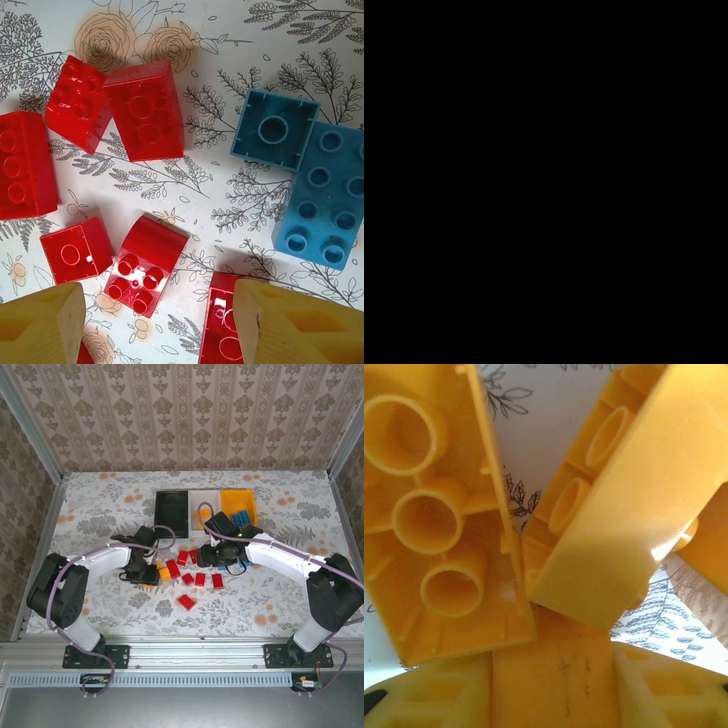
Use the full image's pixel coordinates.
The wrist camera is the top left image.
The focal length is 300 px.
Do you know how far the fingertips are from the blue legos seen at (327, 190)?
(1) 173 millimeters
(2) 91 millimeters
(2)
